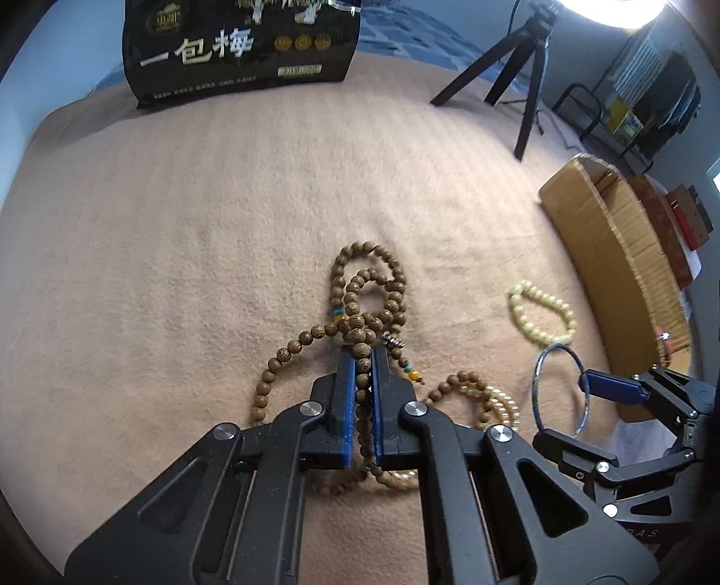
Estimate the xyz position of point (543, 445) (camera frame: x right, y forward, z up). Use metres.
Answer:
(0.101, 0.109, -0.089)

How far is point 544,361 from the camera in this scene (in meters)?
0.16

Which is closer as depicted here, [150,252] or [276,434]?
[276,434]

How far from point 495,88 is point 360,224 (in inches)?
13.11

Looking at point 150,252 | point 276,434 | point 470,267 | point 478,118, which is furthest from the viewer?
point 478,118

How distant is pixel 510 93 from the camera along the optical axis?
1.231 feet

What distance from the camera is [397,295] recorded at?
5.75 inches

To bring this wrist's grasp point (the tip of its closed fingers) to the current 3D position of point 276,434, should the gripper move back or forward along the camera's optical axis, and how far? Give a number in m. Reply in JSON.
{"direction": "back", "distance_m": 0.065}

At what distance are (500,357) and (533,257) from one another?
97mm

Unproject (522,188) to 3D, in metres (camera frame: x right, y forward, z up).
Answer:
(0.162, 0.234, 0.096)

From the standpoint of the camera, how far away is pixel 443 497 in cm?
4.4

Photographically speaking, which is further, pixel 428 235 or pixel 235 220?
pixel 428 235

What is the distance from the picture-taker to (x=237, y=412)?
11.2cm

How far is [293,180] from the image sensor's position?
6.84 inches

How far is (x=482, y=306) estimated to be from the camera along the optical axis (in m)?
0.16

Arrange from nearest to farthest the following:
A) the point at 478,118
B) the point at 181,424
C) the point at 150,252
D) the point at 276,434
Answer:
1. the point at 276,434
2. the point at 181,424
3. the point at 150,252
4. the point at 478,118

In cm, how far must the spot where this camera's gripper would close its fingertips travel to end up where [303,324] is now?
3.3

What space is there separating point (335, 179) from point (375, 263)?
0.224ft

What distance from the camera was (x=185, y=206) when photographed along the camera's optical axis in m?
0.15

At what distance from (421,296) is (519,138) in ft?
0.83

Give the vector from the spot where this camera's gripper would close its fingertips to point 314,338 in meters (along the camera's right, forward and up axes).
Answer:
(-0.023, 0.004, 0.008)

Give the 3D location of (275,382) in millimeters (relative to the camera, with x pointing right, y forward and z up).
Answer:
(-41, 122, -47)

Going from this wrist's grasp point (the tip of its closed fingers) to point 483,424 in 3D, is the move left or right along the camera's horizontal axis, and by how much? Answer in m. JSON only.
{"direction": "right", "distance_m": 0.069}

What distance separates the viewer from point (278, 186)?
169 mm

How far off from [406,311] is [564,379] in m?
0.14

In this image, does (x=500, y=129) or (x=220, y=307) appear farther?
(x=500, y=129)

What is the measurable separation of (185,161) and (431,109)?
0.26 meters
